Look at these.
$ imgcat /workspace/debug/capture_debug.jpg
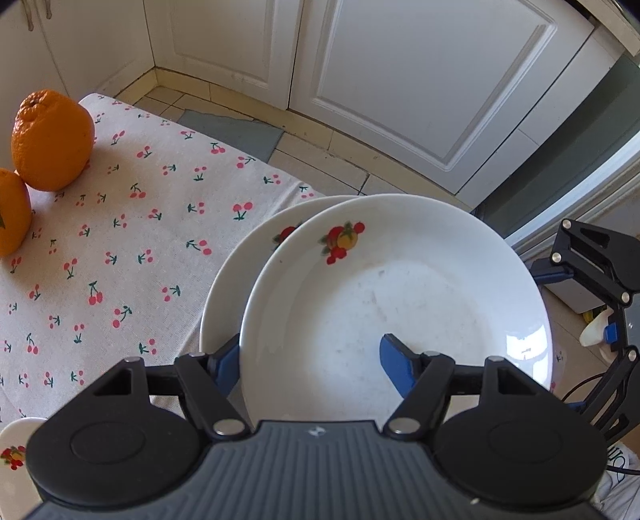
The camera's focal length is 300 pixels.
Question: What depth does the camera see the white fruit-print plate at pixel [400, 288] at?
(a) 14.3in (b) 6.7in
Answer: b

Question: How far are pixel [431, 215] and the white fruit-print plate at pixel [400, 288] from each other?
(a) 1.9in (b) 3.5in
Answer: a

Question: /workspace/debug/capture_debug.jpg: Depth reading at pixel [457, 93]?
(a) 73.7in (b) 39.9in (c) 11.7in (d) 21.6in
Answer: d

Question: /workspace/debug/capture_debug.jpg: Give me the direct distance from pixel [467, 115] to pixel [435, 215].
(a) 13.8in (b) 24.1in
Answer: b

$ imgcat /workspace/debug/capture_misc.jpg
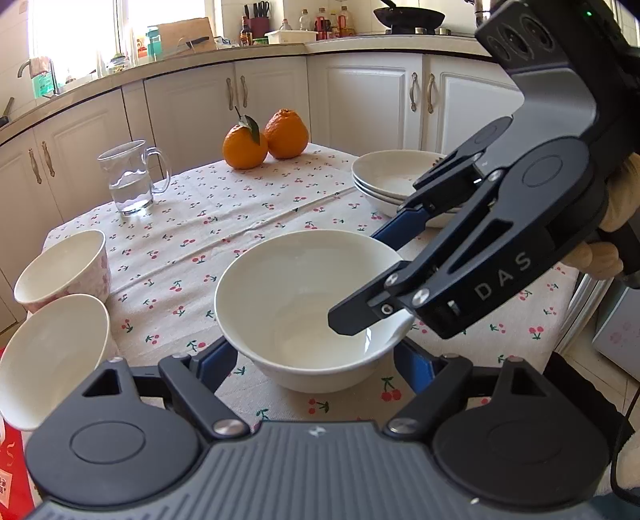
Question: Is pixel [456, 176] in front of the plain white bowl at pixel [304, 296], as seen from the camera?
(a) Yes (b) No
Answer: a

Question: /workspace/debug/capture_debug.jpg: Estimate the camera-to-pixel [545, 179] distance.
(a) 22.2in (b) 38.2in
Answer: a

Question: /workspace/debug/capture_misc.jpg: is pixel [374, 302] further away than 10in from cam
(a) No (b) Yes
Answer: a

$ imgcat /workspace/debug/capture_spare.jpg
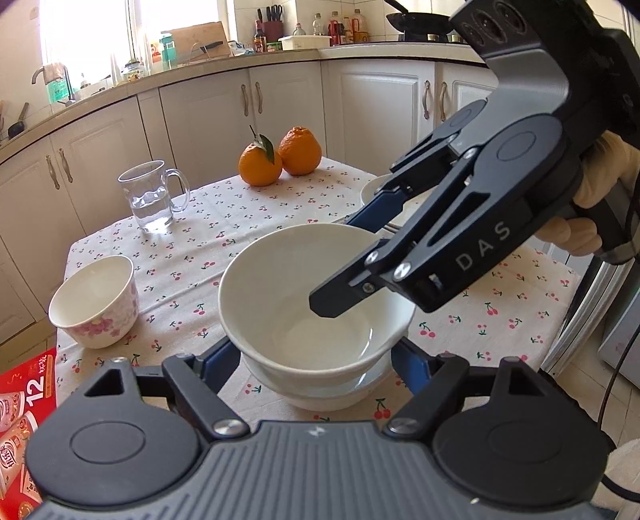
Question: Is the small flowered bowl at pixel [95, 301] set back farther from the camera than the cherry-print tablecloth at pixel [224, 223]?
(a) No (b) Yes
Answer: a

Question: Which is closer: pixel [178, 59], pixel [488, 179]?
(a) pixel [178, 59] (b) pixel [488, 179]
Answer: b

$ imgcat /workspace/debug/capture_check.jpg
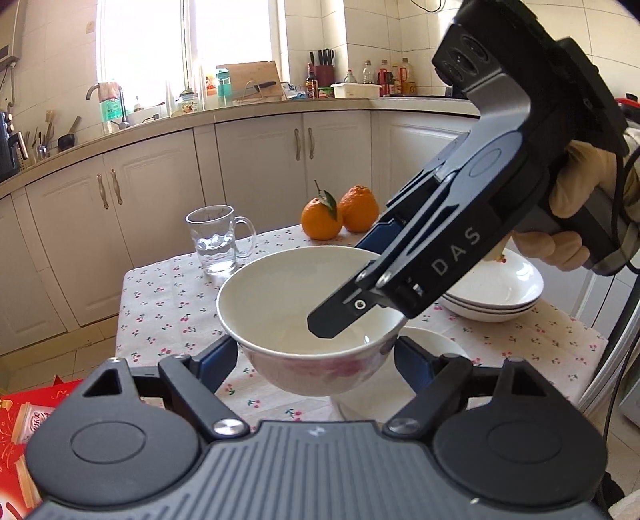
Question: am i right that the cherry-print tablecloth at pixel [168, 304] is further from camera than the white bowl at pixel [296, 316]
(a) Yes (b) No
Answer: a

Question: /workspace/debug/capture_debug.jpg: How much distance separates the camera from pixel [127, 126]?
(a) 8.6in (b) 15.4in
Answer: a

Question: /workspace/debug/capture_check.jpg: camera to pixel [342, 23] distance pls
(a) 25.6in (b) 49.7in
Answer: b

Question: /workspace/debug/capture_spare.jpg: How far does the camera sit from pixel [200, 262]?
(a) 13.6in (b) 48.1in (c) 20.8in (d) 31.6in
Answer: a

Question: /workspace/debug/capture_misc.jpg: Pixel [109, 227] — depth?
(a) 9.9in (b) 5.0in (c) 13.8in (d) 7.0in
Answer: c

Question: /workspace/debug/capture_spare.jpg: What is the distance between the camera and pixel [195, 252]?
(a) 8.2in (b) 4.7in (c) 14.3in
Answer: c

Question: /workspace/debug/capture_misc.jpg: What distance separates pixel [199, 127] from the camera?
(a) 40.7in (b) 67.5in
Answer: a

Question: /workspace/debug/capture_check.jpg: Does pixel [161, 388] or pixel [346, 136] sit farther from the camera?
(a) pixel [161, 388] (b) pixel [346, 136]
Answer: b

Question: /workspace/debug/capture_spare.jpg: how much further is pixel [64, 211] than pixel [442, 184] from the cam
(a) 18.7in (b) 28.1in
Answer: b

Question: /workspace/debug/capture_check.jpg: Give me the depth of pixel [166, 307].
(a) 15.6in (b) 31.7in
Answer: a

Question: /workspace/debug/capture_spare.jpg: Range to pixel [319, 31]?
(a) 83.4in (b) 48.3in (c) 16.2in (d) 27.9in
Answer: b

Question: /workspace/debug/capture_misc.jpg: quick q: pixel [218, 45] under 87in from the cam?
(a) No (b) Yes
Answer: b

